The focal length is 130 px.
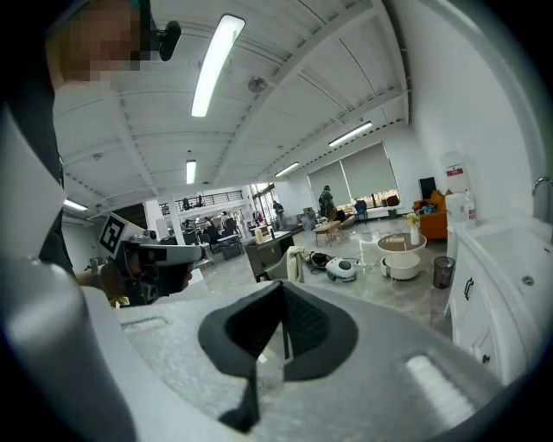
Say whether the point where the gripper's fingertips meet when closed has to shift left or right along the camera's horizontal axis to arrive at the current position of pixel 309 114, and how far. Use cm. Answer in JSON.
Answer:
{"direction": "right", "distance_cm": 68.3}

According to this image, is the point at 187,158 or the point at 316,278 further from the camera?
the point at 187,158

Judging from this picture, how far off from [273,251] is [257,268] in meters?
0.440

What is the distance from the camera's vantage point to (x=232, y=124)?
209.1cm

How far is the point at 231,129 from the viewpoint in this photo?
2232mm

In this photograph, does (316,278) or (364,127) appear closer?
(316,278)

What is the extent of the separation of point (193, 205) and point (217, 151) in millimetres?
2600

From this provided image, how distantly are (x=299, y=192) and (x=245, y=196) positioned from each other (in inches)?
97.15

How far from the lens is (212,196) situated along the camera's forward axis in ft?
15.176

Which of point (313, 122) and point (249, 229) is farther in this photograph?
point (249, 229)

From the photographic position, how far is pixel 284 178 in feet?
18.732

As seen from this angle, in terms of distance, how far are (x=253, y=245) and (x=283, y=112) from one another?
2.571 meters

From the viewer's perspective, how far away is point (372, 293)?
1.212m

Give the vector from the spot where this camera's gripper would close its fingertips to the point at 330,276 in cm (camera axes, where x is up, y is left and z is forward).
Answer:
(-85.3, -79.8, 170.9)

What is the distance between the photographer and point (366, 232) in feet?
11.087

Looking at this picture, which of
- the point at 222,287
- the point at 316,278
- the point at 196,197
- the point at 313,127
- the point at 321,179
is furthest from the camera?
the point at 321,179

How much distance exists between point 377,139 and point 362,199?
7.773ft

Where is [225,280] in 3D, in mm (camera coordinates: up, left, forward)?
(-1480, 1238, 2735)

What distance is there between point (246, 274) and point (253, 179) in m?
3.511

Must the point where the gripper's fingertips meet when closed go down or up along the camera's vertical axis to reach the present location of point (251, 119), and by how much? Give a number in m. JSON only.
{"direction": "up", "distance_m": 1.690}

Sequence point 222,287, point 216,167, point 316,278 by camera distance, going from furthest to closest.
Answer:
point 216,167 > point 222,287 > point 316,278

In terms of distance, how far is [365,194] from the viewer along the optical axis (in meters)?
4.584

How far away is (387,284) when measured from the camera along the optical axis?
4.078 feet

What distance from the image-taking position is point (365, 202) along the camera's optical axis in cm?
433.2

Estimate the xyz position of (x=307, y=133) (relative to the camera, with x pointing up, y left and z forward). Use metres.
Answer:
(2.281, -0.776, 3.154)

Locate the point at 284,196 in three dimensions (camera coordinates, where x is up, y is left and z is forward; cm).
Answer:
(94.6, -27.9, 584.0)

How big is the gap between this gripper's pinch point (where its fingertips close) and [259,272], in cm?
238.8
